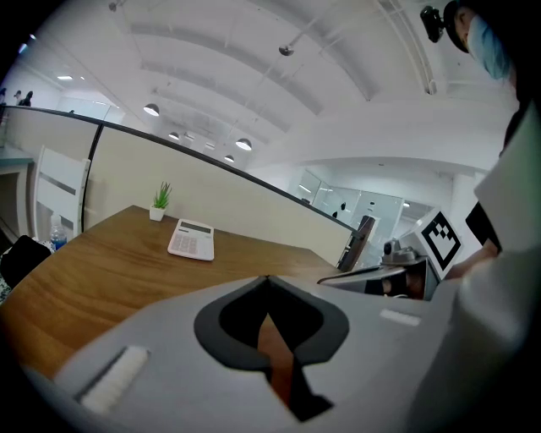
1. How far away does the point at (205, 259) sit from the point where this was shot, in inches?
11.7
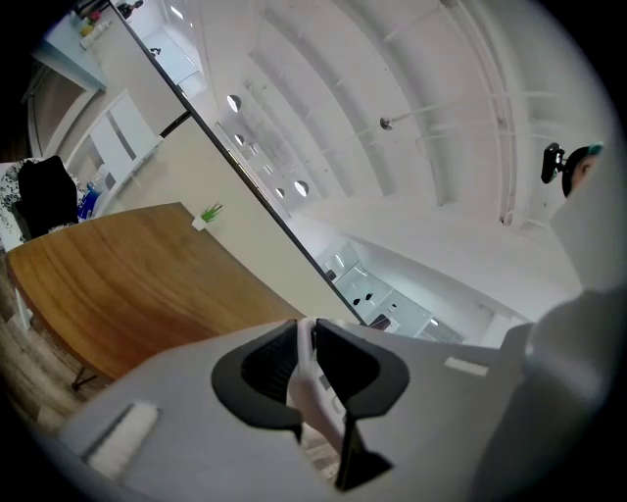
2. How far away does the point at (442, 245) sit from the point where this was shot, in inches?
74.8
